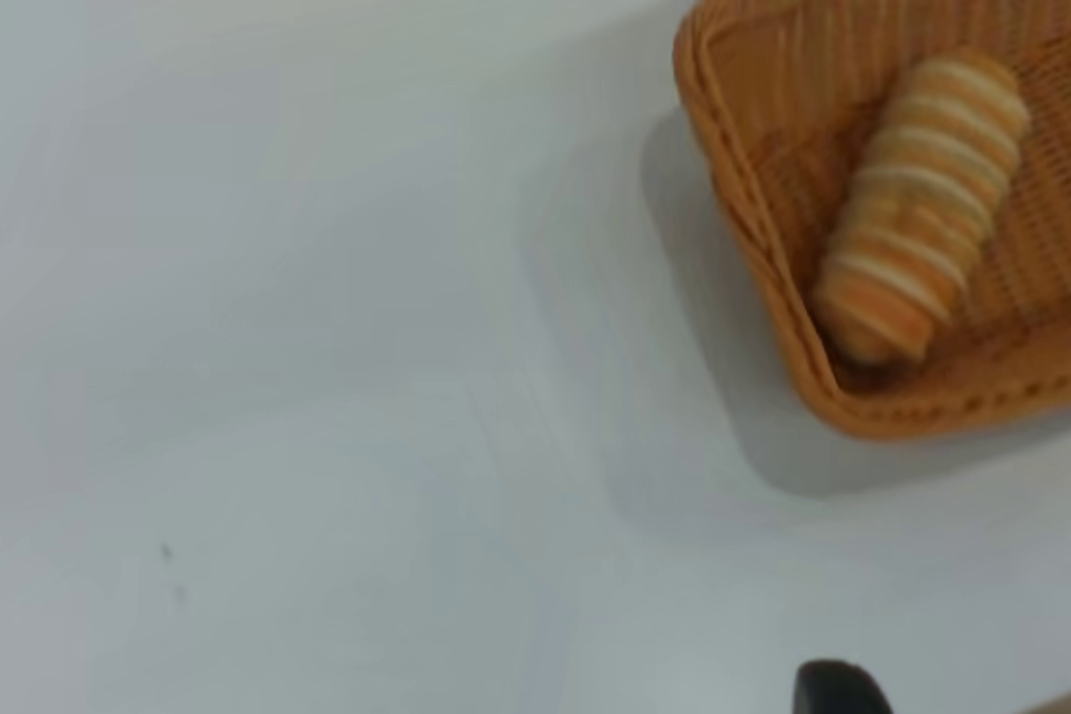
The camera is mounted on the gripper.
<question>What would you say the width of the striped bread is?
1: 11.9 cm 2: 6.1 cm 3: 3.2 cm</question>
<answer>2</answer>
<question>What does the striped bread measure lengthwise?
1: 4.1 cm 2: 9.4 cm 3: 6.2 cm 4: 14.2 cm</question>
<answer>4</answer>
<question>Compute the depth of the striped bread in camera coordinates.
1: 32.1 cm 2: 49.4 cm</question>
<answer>2</answer>
